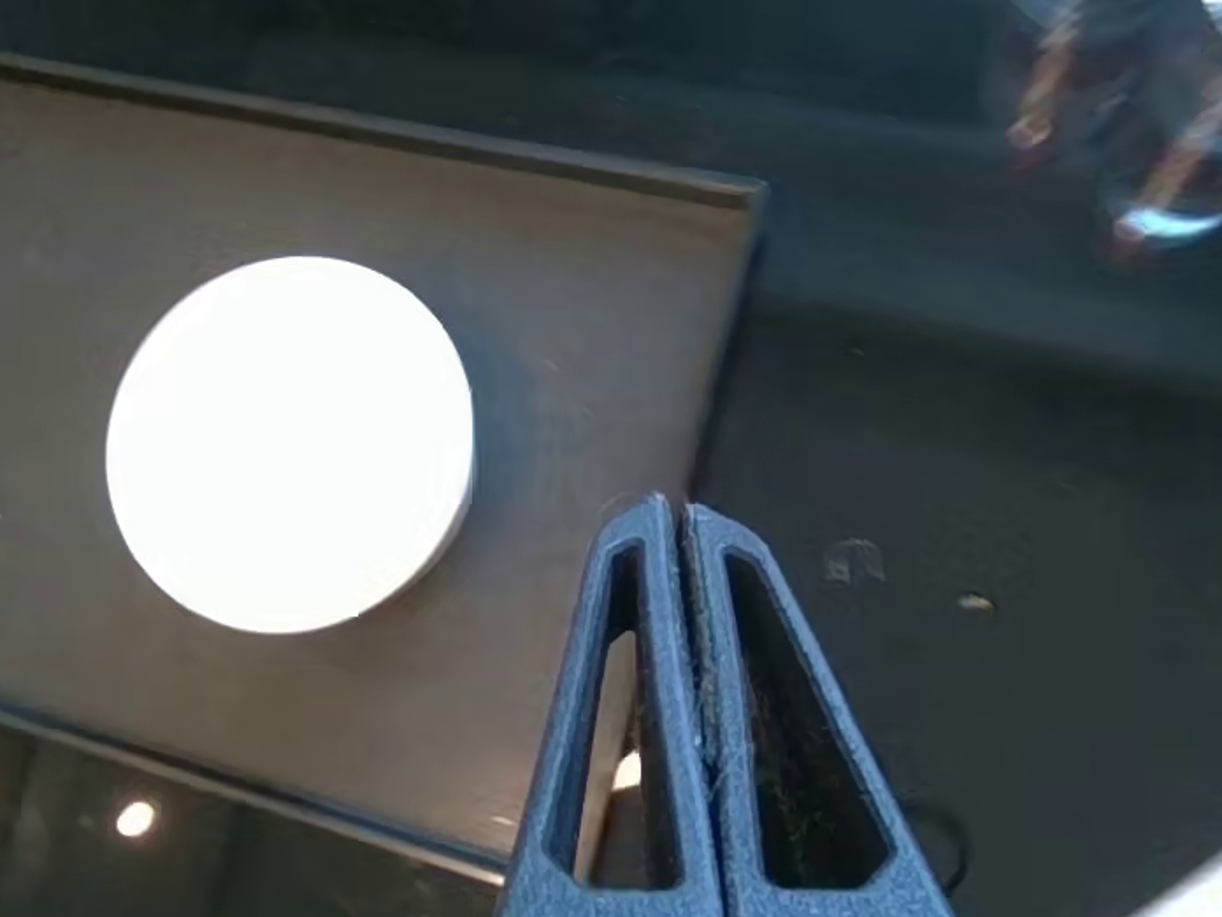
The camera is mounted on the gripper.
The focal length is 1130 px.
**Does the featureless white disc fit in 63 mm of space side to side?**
No

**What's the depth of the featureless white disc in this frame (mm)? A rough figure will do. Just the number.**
381

